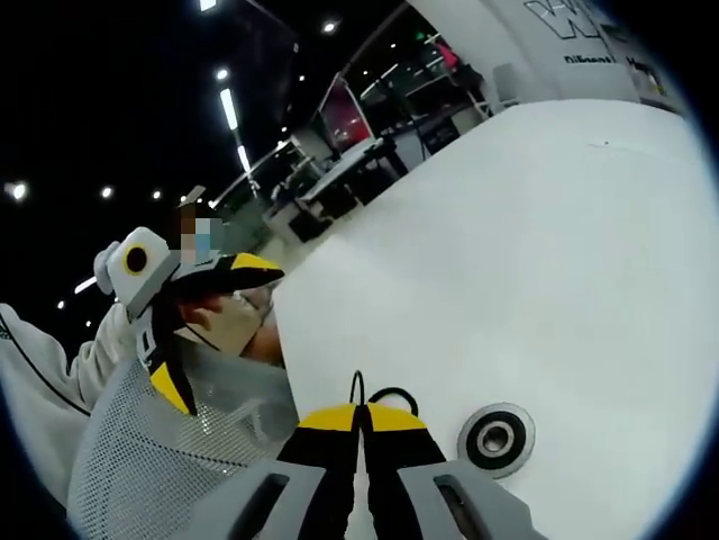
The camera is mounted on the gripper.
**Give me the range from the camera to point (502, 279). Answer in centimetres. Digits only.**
17.7

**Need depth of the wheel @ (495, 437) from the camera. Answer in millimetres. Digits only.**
88

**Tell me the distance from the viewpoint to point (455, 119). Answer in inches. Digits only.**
65.2

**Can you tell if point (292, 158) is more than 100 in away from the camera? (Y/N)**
Y

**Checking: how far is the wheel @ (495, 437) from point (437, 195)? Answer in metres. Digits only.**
0.376

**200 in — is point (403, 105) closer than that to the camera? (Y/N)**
Y

